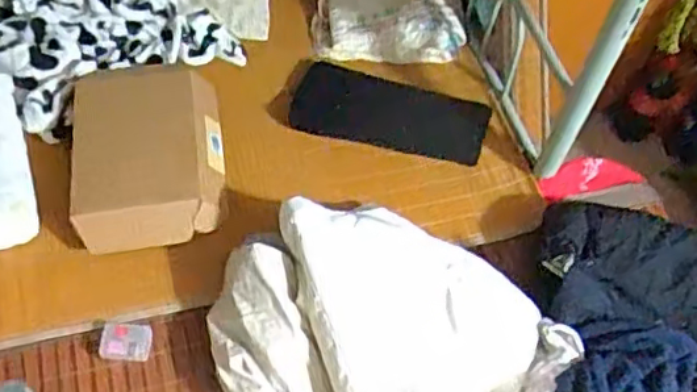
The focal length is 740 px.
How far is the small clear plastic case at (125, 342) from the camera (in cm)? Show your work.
Endpoints: (99, 342), (152, 342)
Physical span ≈ 9.7 cm
Span in pixels = 152 − 99 = 53 px
Depth = focal length × physical span / span in pixels = 740 × 9.7 / 53 = 135.4 cm
